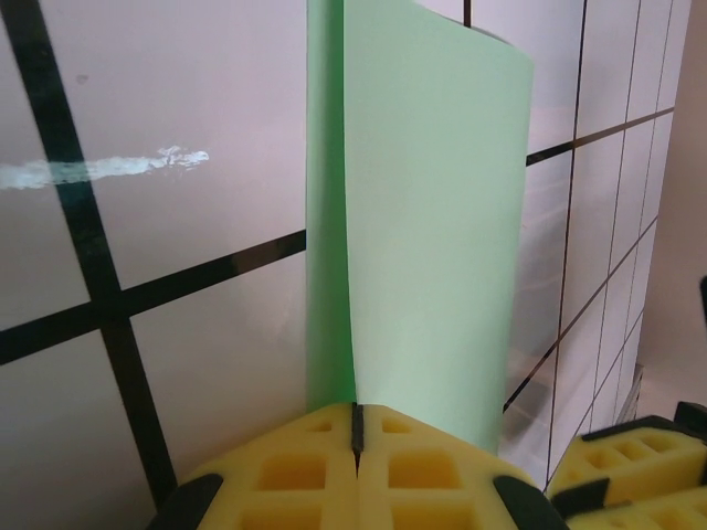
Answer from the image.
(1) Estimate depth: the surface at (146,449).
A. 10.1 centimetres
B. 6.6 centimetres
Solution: B.
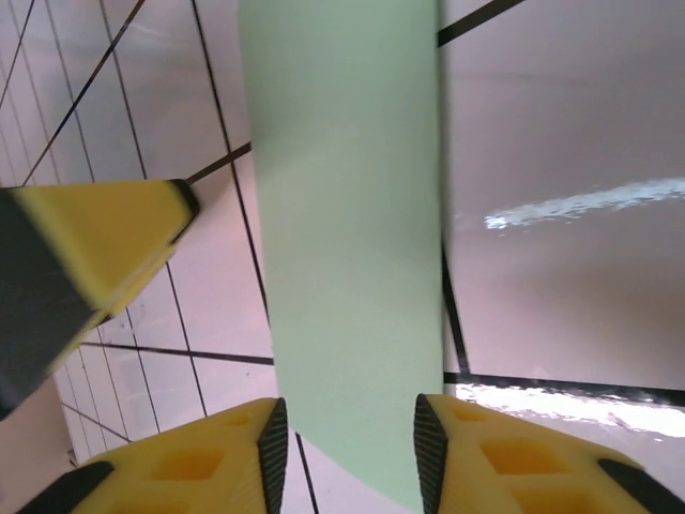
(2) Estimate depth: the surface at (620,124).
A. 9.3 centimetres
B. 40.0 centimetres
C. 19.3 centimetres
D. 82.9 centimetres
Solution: A.
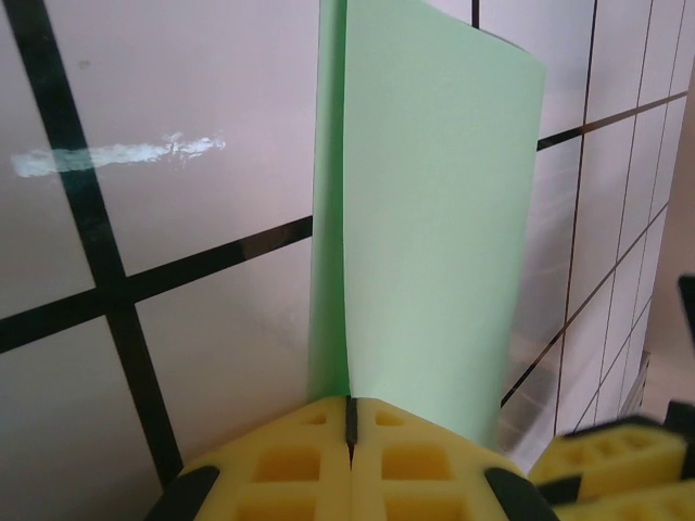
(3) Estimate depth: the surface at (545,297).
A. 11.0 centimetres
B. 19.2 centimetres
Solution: B.
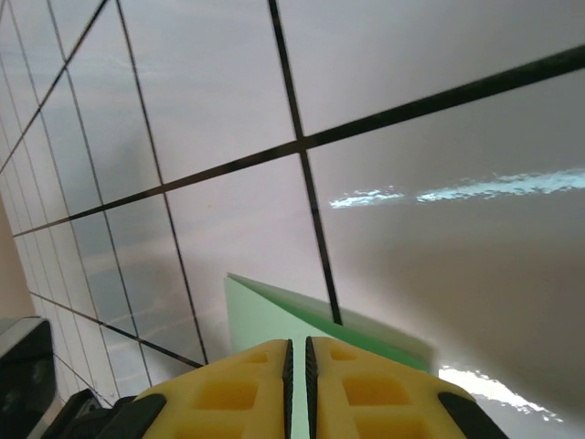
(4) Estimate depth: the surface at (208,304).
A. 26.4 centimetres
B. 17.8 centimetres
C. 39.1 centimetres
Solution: B.
